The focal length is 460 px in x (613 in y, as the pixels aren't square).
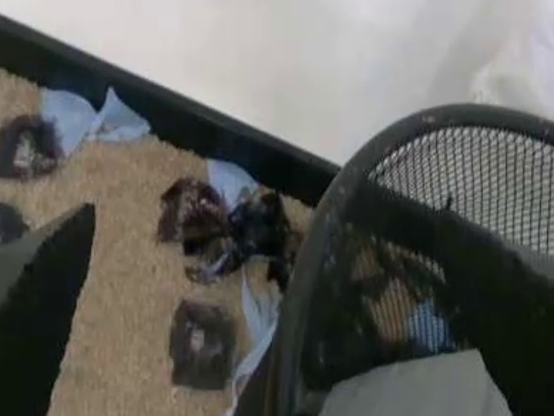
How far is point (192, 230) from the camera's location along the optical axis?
1.444ft

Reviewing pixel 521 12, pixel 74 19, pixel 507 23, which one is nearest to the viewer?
pixel 521 12

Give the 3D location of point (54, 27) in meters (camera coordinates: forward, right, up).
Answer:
(0.421, -0.212, 0.129)

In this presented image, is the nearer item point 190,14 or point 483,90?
point 483,90

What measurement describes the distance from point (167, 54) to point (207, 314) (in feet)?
0.597

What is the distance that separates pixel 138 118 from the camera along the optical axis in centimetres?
45.6

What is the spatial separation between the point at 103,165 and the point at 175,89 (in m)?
0.092

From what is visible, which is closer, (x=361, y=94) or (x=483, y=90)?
(x=483, y=90)

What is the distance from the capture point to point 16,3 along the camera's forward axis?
0.410m

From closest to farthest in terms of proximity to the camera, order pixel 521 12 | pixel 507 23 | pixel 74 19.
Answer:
1. pixel 521 12
2. pixel 507 23
3. pixel 74 19

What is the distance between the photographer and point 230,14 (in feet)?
1.271

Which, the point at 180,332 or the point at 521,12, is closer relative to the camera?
the point at 521,12

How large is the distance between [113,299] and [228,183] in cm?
14.6

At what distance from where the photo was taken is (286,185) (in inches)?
19.10

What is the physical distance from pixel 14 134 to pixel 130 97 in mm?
114

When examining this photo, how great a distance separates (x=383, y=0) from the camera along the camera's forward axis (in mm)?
362

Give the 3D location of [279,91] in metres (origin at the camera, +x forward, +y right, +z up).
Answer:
(0.427, 0.001, 0.079)

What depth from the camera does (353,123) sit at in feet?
1.428

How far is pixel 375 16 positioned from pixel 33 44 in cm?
31.7

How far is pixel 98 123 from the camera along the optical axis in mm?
449

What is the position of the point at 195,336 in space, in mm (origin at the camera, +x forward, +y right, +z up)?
(400, -72, -86)

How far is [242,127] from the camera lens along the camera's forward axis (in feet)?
1.493

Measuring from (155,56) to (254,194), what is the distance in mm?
140
